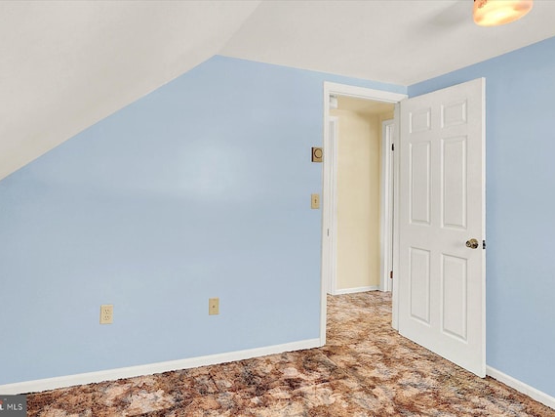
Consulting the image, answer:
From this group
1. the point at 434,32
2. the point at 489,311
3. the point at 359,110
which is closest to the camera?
the point at 434,32

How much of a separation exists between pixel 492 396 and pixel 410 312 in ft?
2.99

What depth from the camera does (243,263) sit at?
2.68 m

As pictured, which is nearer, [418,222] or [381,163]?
[418,222]

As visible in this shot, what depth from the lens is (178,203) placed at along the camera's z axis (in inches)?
98.1

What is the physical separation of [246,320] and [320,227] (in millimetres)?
943

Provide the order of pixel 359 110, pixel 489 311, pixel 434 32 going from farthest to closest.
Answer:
pixel 359 110 > pixel 489 311 > pixel 434 32

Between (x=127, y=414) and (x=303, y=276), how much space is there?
4.96 feet

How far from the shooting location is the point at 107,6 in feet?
2.91

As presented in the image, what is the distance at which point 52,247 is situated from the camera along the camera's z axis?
2.20 m

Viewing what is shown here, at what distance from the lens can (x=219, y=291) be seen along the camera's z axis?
2.61 metres

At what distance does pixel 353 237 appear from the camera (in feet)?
15.5

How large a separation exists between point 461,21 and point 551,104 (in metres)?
0.78

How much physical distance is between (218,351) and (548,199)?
2.41m

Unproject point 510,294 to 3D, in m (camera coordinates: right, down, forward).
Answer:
(1.58, 0.58, 2.44)

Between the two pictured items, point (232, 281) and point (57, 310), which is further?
point (232, 281)

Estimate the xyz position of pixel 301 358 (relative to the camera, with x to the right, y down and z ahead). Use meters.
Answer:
(0.18, 1.14, 2.71)

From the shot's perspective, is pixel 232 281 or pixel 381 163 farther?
pixel 381 163

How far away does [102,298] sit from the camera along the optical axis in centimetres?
231

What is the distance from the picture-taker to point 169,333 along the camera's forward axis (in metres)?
2.47

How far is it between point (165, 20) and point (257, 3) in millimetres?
543

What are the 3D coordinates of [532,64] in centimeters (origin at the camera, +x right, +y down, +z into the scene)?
(164, -92, 233)

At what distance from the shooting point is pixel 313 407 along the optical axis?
208 cm
